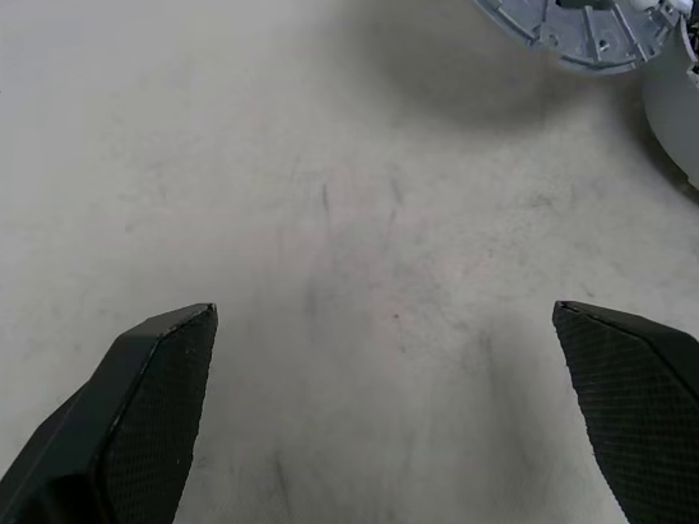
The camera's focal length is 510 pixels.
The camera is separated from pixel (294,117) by 16.5 cm.
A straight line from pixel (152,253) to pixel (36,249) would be 3.6 cm long.
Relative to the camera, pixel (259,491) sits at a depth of 10.8 cm.
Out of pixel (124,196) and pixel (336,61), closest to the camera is pixel (124,196).
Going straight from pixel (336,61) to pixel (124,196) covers 8.5 cm.
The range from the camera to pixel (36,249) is 14.4 cm.
